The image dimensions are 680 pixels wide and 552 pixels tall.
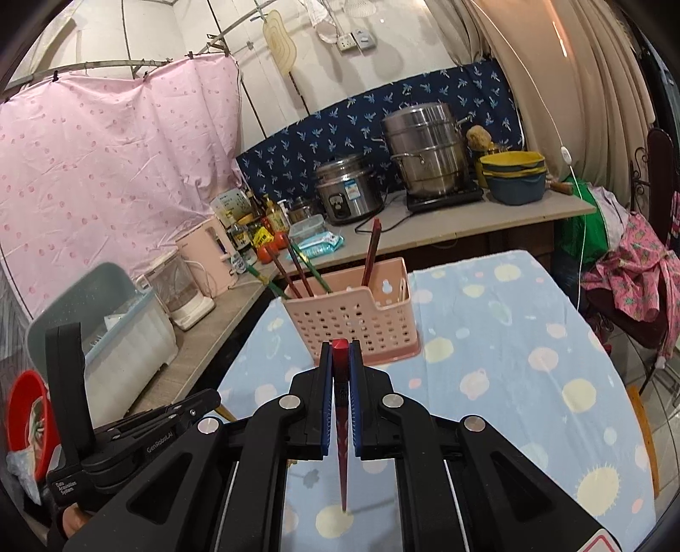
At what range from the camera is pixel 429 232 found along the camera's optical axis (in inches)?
28.19

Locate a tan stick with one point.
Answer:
(222,411)

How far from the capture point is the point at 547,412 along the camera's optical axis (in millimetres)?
218

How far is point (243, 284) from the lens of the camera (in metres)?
0.799

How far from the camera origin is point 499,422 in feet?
0.798

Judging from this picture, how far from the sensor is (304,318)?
0.390 meters

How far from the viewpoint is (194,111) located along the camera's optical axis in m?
0.919

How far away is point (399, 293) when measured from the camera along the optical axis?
0.404 meters

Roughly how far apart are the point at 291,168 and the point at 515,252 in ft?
3.715

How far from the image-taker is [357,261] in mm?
815

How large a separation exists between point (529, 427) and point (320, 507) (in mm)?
264

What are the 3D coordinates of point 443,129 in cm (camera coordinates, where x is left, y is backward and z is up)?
(-33.1, -70.4, 51.0)

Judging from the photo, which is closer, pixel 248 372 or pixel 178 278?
pixel 248 372

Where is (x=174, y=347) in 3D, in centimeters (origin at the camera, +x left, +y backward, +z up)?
(44.0, -58.1, -16.3)

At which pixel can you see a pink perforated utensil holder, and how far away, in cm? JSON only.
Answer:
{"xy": [353, 323], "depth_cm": 37.7}

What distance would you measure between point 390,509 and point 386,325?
0.252 metres

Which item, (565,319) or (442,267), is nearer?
(565,319)

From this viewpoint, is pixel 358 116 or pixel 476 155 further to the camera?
pixel 358 116

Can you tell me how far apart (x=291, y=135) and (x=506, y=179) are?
1006mm

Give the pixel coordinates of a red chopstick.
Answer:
(342, 446)
